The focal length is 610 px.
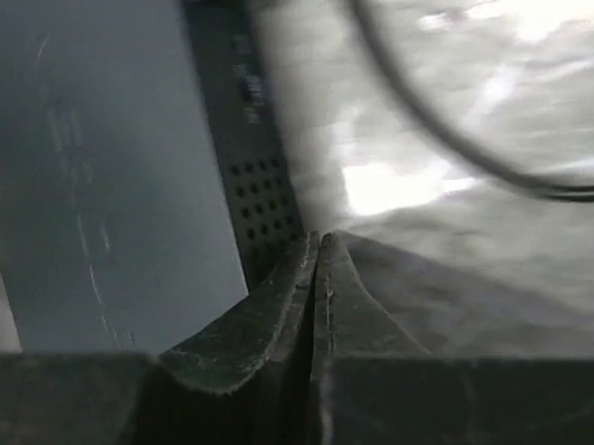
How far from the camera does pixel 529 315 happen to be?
12.7 centimetres

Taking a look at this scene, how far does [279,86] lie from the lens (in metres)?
0.15

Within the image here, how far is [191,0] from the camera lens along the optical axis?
0.14 m

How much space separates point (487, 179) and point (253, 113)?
0.190 feet

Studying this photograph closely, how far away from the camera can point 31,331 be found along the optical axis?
0.19 meters

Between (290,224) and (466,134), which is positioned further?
(290,224)

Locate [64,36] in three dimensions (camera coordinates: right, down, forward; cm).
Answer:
(-5.9, -4.7, 15.6)

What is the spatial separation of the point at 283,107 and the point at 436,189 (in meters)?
0.04

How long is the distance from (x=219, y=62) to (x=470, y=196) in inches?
2.54

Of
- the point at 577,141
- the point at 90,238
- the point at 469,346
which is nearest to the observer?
the point at 577,141

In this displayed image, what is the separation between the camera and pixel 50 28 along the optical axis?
0.16 meters

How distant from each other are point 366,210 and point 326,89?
0.03m

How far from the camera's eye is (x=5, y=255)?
0.630 ft

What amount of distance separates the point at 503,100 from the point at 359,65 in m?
0.04

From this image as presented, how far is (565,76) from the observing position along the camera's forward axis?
0.369ft

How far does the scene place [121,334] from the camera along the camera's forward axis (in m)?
0.16

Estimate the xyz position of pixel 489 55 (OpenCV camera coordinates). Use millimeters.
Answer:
(39, -34, 120)

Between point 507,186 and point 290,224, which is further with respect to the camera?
point 290,224

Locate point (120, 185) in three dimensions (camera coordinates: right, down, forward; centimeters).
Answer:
(-4.3, -0.9, 15.3)

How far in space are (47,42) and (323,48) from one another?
7.4 centimetres

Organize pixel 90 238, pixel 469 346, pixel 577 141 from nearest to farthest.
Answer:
pixel 577 141
pixel 469 346
pixel 90 238

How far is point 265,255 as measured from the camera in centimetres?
14.3

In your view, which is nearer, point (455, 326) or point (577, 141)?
point (577, 141)
